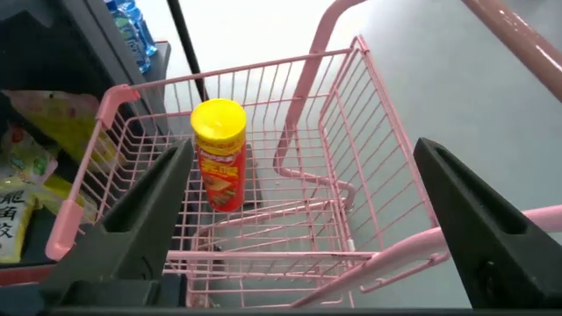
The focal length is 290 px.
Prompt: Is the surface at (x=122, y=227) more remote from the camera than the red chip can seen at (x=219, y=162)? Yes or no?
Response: no

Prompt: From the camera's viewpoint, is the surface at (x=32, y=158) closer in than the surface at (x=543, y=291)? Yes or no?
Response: no

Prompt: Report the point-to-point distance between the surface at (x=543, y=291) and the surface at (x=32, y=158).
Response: 60.5 cm

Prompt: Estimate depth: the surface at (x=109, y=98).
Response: 48.1 cm

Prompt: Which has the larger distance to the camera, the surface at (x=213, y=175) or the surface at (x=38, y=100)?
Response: the surface at (x=38, y=100)

